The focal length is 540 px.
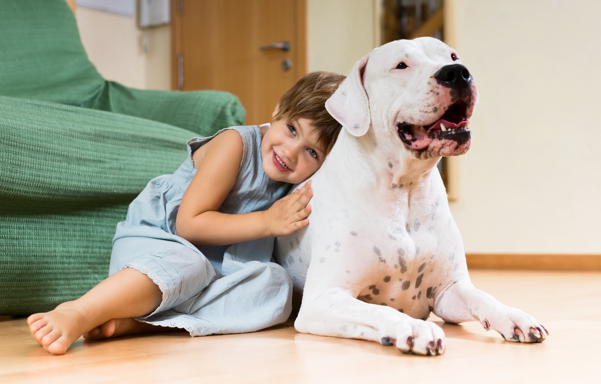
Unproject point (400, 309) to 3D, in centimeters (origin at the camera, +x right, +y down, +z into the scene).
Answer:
(21, 25, 112)

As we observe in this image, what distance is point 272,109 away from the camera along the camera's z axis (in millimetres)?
3646

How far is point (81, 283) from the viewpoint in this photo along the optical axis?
146cm

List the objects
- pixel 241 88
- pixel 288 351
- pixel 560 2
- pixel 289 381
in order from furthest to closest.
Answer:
pixel 241 88, pixel 560 2, pixel 288 351, pixel 289 381

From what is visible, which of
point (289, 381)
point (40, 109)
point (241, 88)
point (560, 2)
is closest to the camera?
point (289, 381)

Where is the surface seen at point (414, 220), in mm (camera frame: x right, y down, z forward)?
(228, 57, 1075)

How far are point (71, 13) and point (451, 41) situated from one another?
198 centimetres

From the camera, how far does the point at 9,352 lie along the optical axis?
951 millimetres

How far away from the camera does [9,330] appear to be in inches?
47.6

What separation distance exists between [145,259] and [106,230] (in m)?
0.48

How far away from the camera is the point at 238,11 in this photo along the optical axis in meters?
3.87

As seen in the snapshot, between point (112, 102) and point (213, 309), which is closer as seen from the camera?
point (213, 309)

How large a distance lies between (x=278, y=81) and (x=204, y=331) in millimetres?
2710

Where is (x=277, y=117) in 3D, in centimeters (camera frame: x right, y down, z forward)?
(-6, -19, 136)

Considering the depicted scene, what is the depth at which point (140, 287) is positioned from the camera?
3.49ft

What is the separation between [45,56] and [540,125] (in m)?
2.38

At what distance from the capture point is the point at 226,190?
4.26 ft

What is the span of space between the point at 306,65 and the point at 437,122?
2.59 meters

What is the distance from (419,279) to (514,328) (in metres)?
0.21

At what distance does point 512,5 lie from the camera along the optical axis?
2898 millimetres

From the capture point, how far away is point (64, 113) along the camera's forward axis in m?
1.51

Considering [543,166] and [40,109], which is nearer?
[40,109]

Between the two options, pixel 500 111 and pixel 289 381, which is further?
pixel 500 111
